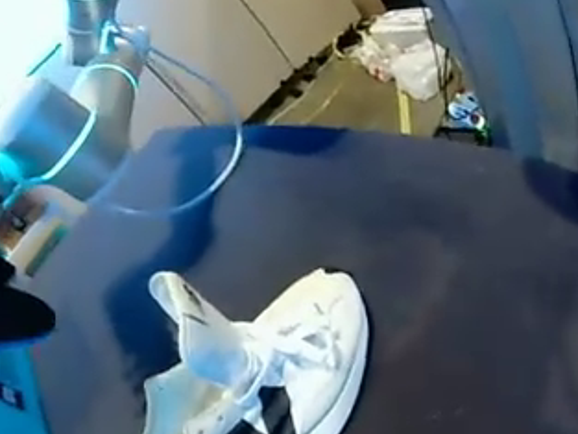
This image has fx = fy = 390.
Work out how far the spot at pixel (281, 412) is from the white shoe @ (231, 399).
45 mm
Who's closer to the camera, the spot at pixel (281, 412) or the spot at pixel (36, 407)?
the spot at pixel (281, 412)
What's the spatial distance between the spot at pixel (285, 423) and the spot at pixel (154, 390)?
102 mm
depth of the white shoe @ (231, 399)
237 mm
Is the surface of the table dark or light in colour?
The surface of the table is dark.
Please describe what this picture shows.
The picture shows a white shoe resting on a dark tabletop, with part of a robotic arm and a looped cable at the upper left and a white plastic bag on the floor in the background.
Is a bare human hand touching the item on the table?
No, no bare human hand is touching the item.
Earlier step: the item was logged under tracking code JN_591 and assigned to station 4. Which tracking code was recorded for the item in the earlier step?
Tracking code JN_591.
